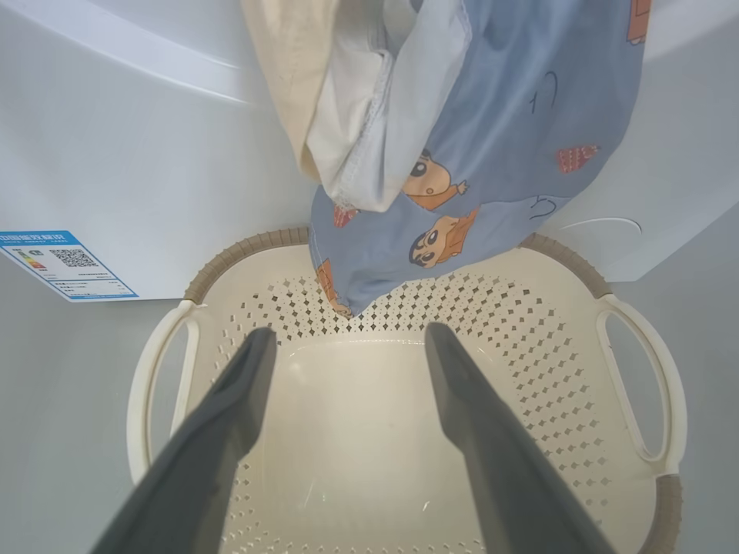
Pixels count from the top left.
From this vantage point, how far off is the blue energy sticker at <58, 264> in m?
0.289 m
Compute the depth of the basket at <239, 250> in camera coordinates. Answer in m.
0.254 m
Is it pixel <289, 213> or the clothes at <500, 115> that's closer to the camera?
the clothes at <500, 115>
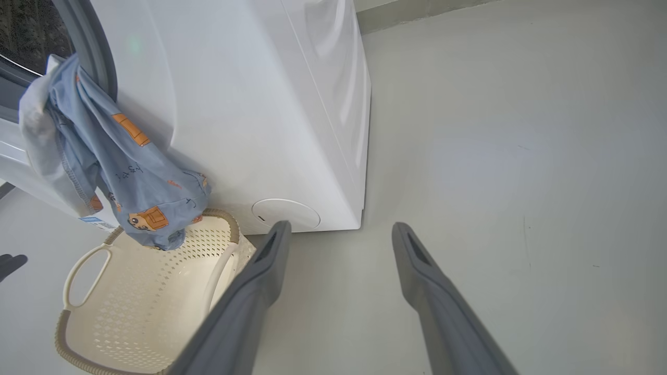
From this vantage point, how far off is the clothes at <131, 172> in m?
0.304 m
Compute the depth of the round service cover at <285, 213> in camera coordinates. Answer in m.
0.391 m
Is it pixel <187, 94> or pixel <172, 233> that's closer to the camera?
pixel <187, 94>
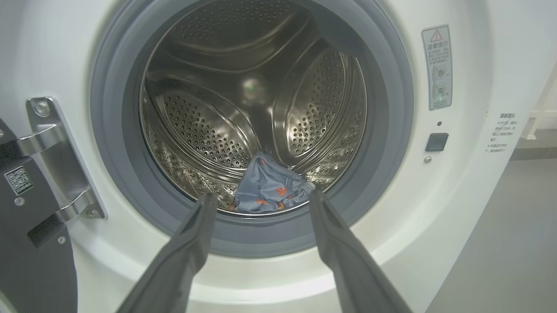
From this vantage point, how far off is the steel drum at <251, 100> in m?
0.537 m
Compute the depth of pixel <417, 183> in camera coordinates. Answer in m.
0.300 m
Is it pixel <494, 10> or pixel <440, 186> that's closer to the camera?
pixel <494, 10>
